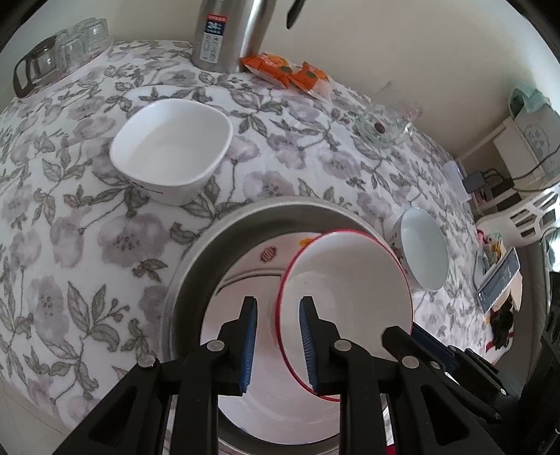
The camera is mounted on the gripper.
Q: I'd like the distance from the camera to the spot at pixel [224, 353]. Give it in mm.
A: 71mm.
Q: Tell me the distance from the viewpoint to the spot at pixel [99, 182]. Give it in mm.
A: It's 195mm away.
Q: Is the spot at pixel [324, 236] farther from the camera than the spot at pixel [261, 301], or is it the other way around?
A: I think the spot at pixel [261, 301].
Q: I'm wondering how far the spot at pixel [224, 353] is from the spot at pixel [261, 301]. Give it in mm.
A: Best guess: 103mm.
